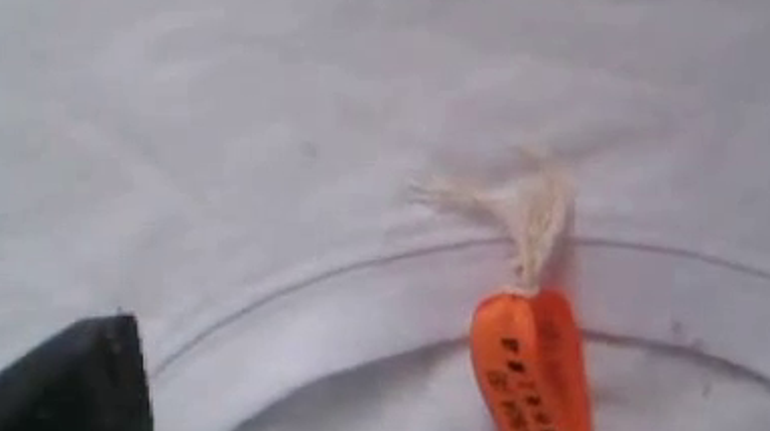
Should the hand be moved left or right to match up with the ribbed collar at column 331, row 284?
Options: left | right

left

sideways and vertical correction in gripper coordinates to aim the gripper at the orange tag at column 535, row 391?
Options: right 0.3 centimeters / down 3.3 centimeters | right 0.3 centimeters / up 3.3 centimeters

right 0.3 centimeters / down 3.3 centimeters

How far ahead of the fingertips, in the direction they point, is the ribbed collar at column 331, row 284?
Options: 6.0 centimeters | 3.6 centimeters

6.0 centimeters

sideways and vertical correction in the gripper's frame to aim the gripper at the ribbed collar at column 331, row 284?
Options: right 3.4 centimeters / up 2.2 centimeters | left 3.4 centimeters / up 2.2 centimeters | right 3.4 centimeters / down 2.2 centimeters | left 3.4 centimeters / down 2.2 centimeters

left 3.4 centimeters / down 2.2 centimeters

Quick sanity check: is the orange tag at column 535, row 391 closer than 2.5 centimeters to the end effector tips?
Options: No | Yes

No

